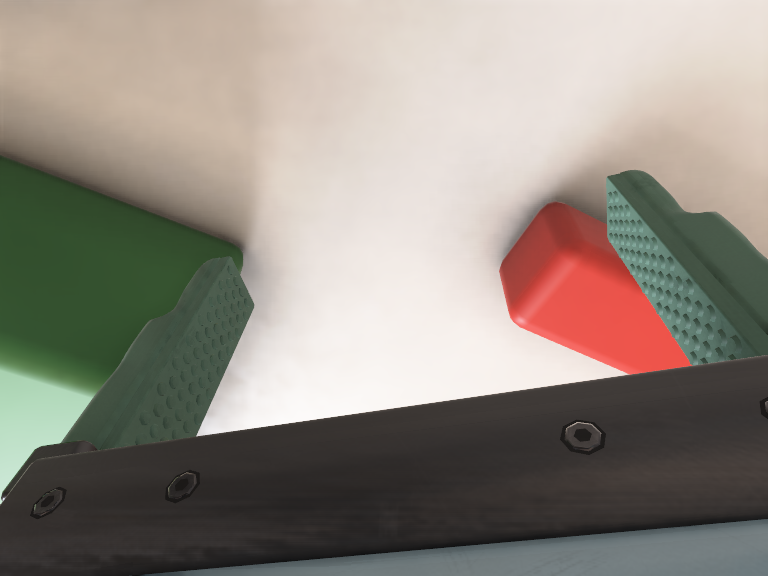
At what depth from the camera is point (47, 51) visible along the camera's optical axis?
0.194m

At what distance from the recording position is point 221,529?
0.193 ft

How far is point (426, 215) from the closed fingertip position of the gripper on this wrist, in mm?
77

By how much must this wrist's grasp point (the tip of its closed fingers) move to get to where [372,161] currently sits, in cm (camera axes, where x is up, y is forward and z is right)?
(4.1, 6.1, -1.4)

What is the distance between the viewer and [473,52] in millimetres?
186

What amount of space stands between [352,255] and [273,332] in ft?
0.220

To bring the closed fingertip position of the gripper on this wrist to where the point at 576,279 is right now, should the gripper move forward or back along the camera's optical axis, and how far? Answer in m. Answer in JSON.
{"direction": "forward", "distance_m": 0.035}

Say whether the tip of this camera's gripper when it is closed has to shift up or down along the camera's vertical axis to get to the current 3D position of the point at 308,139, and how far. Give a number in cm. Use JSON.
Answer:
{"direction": "up", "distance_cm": 4.9}

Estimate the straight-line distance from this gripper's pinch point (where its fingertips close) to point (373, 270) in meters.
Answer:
0.094

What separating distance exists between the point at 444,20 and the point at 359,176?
68 millimetres

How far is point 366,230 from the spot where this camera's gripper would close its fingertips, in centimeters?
8.3

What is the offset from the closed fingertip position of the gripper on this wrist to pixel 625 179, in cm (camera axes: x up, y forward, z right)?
(1.6, -2.1, 5.4)

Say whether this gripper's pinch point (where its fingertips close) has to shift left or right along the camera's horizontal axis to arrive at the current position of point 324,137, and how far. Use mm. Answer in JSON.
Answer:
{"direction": "left", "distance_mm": 33}

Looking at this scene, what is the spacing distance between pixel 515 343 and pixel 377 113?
0.139 m

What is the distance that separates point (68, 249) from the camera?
0.190 m

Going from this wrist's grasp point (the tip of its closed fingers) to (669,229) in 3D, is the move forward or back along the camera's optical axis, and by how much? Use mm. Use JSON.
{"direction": "back", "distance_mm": 44}

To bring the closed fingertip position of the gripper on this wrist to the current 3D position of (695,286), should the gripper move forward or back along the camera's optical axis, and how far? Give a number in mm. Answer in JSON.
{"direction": "back", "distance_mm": 59}

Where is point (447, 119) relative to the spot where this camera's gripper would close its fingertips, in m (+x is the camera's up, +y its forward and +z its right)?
(0.055, 0.049, 0.017)

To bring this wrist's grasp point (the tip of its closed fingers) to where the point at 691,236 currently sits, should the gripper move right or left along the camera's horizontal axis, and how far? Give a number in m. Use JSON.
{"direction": "right", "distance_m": 0.054}

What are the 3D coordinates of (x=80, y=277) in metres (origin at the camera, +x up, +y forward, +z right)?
(0.004, 0.182, -0.110)
